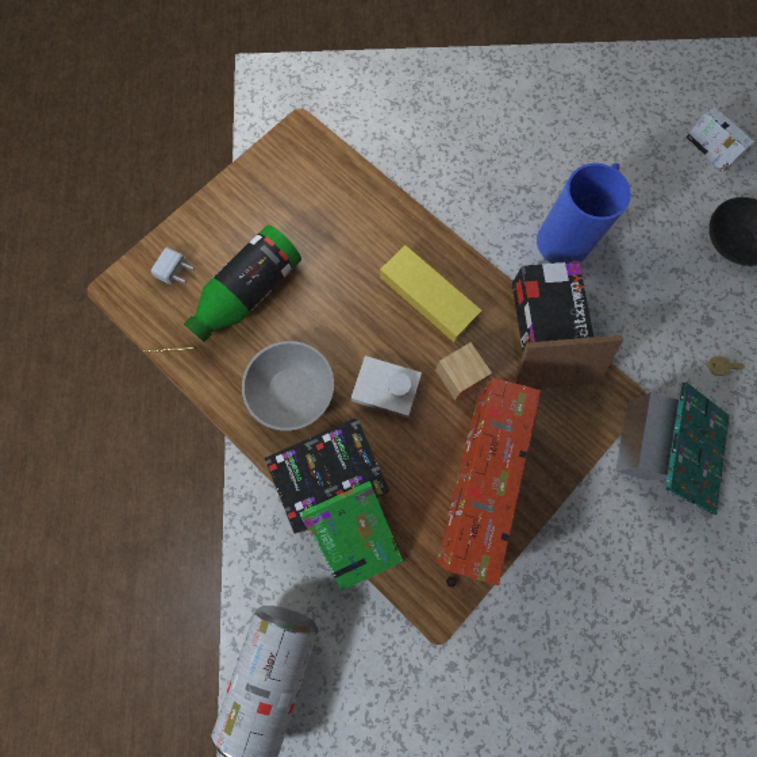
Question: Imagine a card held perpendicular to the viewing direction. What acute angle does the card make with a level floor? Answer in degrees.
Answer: 14

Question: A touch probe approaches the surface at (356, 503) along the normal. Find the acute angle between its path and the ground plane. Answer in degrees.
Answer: 43

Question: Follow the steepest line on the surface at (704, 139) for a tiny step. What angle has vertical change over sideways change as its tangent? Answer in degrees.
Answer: 90

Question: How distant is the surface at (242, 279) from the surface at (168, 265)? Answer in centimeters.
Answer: 11.0

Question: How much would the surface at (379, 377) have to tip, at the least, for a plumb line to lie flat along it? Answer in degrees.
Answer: 90

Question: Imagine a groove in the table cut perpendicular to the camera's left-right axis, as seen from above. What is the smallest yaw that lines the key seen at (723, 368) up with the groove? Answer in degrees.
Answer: 89

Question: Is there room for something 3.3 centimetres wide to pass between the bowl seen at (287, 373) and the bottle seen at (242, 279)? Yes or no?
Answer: yes

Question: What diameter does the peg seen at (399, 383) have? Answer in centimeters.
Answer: 2.7

